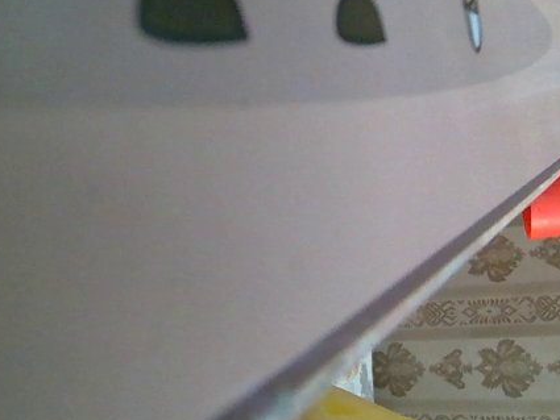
(1) Tell me the distance between the camera and the surface at (236, 116).
Solution: 5.9 cm
(2) Tell me the distance between the camera and the surface at (514, 398).
Solution: 60.5 cm
(3) Tell me the distance between the camera and the surface at (12, 140).
Solution: 4.0 cm
(4) Tell me the distance between the camera and the surface at (460, 391).
Solution: 62.8 cm
(5) Tell me the distance between the camera and the surface at (509, 294).
Solution: 64.6 cm
(6) Tell me the distance between the camera and the surface at (440, 419).
Solution: 62.6 cm
